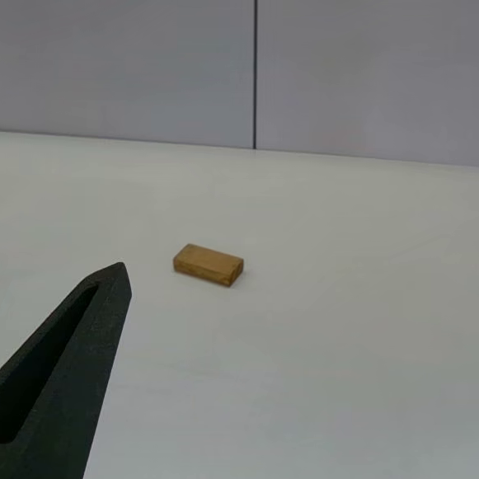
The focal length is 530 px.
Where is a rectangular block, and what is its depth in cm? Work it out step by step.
Position in the image: (200, 262)
Endpoints: (176, 255), (240, 274)
Size in the image = sqrt((240 - 176)**2 + (274 - 255)**2) = 67 px
Actual size ~ 6.2 cm
Distance = focal length * actual size / size in the image = 530 * 6.2 / 67 = 49.0 cm
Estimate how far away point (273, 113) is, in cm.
65.2
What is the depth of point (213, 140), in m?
0.68
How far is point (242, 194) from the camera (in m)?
0.60
